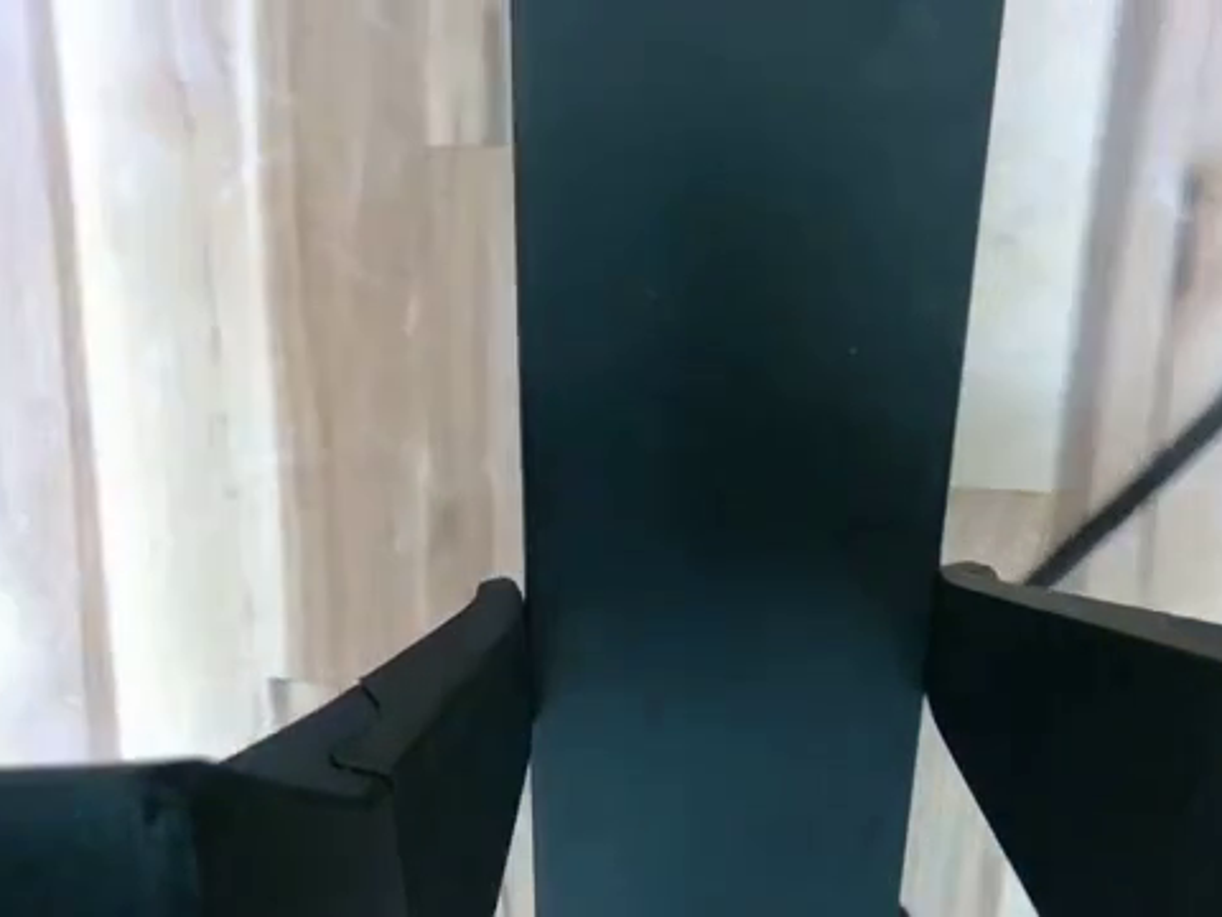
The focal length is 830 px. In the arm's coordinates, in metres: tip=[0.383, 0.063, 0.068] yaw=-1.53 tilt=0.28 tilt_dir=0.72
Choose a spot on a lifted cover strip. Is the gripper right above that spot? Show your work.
Lifted cover strip: pixel (752, 383)
Where the gripper would land: (726, 605)
Error right in the picture ≈ 0.004 m
Error up in the picture ≈ 0.030 m
Picture right, in the arm's axes = (cos(yaw), sin(yaw)) = (cos(-1.53), sin(-1.53)) = (0.041, -0.999)
Picture up, in the arm's axes = (-sin(yaw), cos(yaw)) = (0.999, 0.041)
Move = error right * picture right + error up * picture up = 0.004 * (0.041, -0.999) + 0.030 * (0.999, 0.041) = (0.030, -0.003) m
Target = tip + move = (0.383, 0.063) + (0.030, -0.003) = (0.413, 0.060) m
Distance to move = sqrt(0.030^2 + (-0.003)^2) = 0.030 m
Lined up (within 0.02 m)? 0.030 >= 0.02, so no
